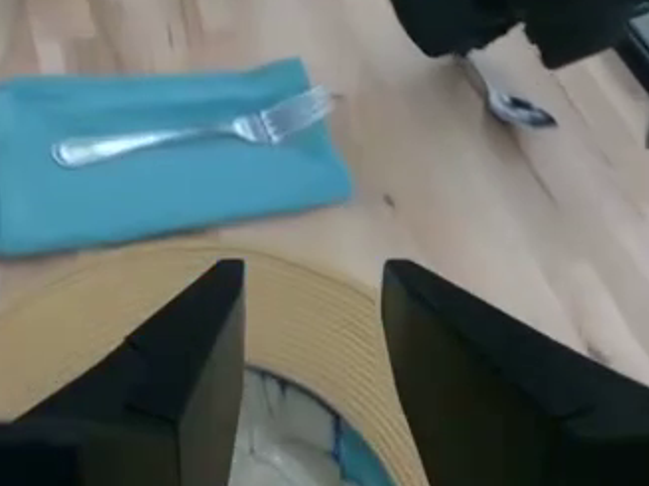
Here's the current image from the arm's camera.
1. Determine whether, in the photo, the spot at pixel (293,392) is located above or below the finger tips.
below
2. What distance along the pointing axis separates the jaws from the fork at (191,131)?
323 mm
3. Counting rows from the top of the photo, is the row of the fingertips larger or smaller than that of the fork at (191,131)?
larger
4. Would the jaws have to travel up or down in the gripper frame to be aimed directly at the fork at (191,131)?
down
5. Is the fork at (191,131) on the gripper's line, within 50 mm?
nope
